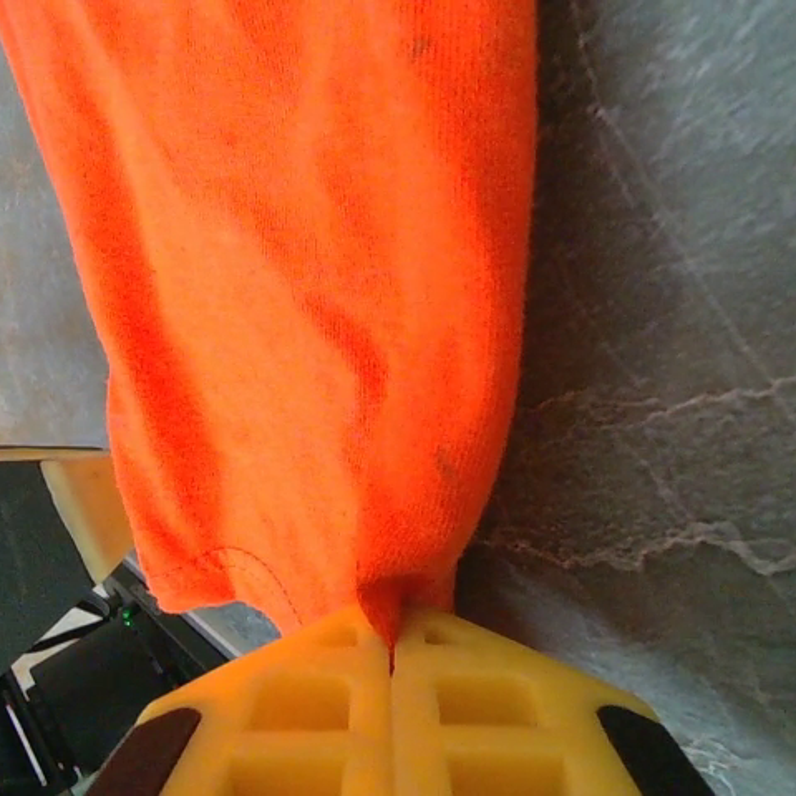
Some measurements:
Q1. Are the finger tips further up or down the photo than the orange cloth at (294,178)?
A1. Down.

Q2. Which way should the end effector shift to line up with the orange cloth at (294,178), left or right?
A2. Left.

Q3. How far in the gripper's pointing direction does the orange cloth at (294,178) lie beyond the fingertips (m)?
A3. 0.032 meters.

